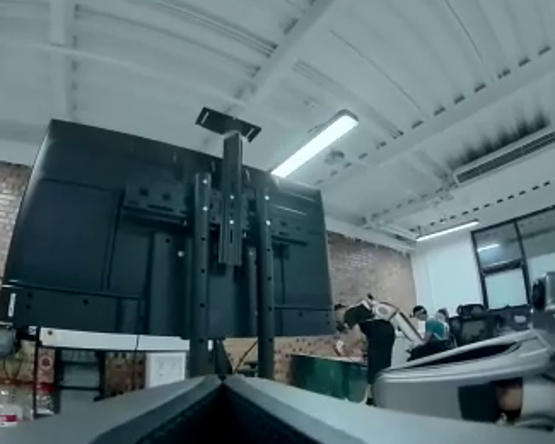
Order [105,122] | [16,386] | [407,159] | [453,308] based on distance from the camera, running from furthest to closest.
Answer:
[453,308]
[407,159]
[105,122]
[16,386]

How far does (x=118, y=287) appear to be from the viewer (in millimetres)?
595

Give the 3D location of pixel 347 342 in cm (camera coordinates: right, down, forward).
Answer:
(112.0, 179.1, 370.1)

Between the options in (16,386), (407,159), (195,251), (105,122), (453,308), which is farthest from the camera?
(453,308)

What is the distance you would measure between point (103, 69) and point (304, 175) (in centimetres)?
258.0

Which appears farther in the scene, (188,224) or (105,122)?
(105,122)

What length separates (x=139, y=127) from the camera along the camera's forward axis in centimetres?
229.3

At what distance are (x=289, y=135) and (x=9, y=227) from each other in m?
2.86

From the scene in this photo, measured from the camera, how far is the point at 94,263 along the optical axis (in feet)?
1.90

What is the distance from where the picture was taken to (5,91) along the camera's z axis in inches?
54.32

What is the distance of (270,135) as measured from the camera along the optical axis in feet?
8.52

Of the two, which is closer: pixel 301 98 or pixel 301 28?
pixel 301 28

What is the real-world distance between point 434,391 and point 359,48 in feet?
7.32

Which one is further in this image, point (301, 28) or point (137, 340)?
point (301, 28)

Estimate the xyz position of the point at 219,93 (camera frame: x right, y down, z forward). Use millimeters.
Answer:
(-404, -988, 1837)

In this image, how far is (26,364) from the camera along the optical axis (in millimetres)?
1077

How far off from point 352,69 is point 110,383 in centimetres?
336.5

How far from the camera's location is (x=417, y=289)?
530.0 centimetres

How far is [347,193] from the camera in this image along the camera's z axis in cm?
392.9

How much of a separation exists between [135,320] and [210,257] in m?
0.29

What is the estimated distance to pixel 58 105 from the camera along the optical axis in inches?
61.94

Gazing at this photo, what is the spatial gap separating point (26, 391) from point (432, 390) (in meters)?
2.30

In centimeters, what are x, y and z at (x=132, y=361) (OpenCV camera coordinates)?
(-128.7, 127.6, 188.1)
